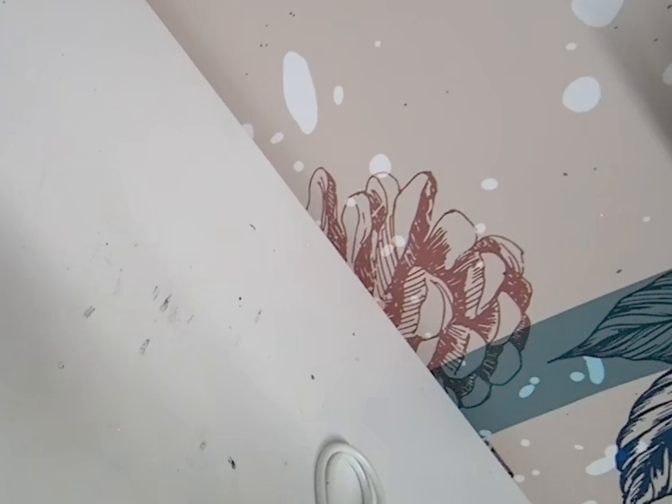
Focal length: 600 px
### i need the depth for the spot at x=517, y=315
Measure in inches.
Roughly 24.4in from the viewpoint.

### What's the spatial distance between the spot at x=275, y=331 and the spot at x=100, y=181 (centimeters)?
approx 16.5cm

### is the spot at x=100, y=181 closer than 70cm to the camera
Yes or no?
yes

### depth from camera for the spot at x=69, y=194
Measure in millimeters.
Around 336mm.

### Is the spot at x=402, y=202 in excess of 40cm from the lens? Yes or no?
yes

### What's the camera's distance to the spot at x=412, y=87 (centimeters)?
Looks like 53.5cm.

